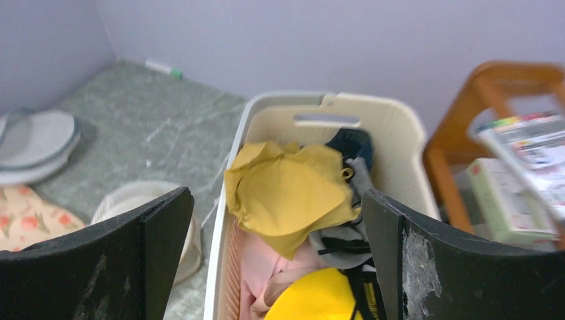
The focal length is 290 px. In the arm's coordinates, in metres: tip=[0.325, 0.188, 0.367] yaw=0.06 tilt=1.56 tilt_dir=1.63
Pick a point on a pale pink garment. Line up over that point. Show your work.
Pale pink garment: at (271, 273)
Where the gripper would land: (275, 307)
Gap right in the picture ~ -0.006 m
Gap up in the picture ~ 0.037 m
Picture right, in the arm's axes = (cos(yaw), sin(yaw)) = (cos(0.06), sin(0.06)) = (0.998, 0.060)
Picture up, in the arm's axes = (-sin(yaw), cos(yaw)) = (-0.060, 0.998)
Move = gap right * picture right + gap up * picture up = -0.006 * (0.998, 0.060) + 0.037 * (-0.060, 0.998) = (-0.008, 0.037) m
Goal = tip + move = (0.325, 0.188) + (-0.008, 0.037) = (0.317, 0.225) m
Distance to move = sqrt((-0.008)**2 + 0.037**2) = 0.038 m
Lined up before the move (within 0.02 m)? 0.038 >= 0.02, so no
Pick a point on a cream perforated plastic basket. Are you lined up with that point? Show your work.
Cream perforated plastic basket: at (302, 117)
Where the gripper would land: (275, 307)
Gap right in the picture ~ 0.039 m
Gap up in the picture ~ 0.293 m
Picture right, in the arm's axes = (cos(yaw), sin(yaw)) = (cos(0.06), sin(0.06)) = (0.998, 0.060)
Picture up, in the arm's axes = (-sin(yaw), cos(yaw)) = (-0.060, 0.998)
Move = gap right * picture right + gap up * picture up = 0.039 * (0.998, 0.060) + 0.293 * (-0.060, 0.998) = (0.021, 0.295) m
Goal = tip + move = (0.325, 0.188) + (0.021, 0.295) = (0.346, 0.483) m
Distance to move = sqrt(0.021**2 + 0.295**2) = 0.296 m
Lined up (within 0.02 m)? 0.296 >= 0.02, so no
